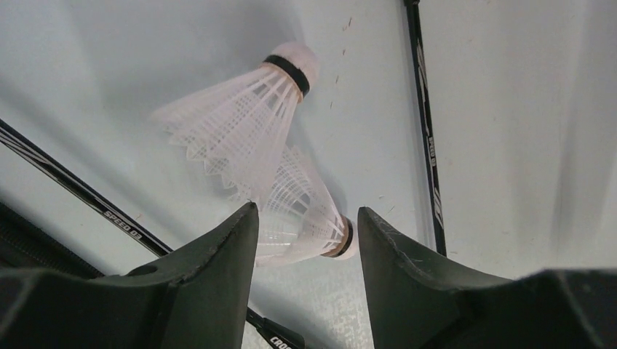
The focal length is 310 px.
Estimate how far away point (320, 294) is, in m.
0.214
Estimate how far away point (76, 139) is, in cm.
14.5
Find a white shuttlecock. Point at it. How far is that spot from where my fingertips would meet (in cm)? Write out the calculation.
Where the fingertips would meet: at (305, 212), depth ≈ 14.9 cm
White shuttlecock: at (305, 229), depth ≈ 18.6 cm
Forward = object depth - fingertip depth = 18.6 - 14.9 = 3.7 cm
Right of the fingertips ≈ -0.1 cm
Down from the fingertips ≈ 1.5 cm
Distance = √(forward² + right² + down²) = √(3.7² + (-0.1)² + 1.5²) = 4.0 cm
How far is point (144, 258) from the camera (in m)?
0.167
